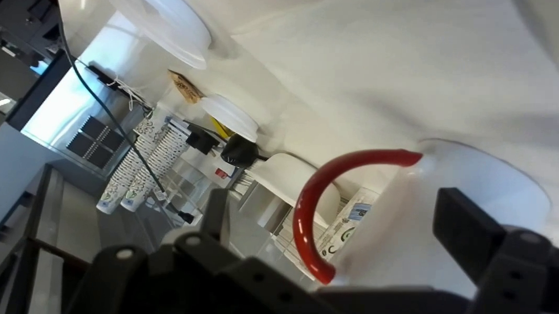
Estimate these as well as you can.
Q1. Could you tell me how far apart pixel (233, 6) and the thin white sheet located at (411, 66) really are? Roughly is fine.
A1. Around 4 inches.

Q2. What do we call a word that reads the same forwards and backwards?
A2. It is called a palindrome.

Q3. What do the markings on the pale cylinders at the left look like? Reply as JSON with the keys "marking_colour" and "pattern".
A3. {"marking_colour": "black", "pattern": "small repeated marks"}

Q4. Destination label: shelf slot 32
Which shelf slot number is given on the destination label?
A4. The label gives shelf slot 32.

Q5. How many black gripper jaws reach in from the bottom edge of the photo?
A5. two

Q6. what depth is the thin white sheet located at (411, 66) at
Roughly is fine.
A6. Around 6 inches.

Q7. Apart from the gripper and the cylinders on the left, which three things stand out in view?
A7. white object with a curved red handle, thin black cable, white sheet-like surface

